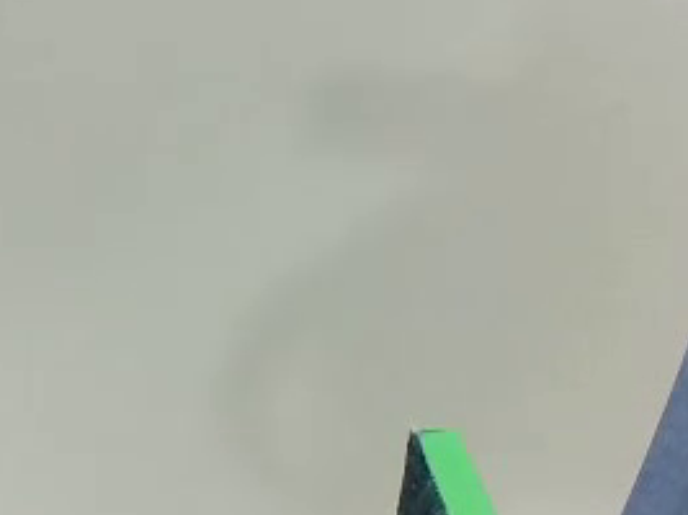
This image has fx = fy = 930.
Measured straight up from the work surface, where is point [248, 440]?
0mm

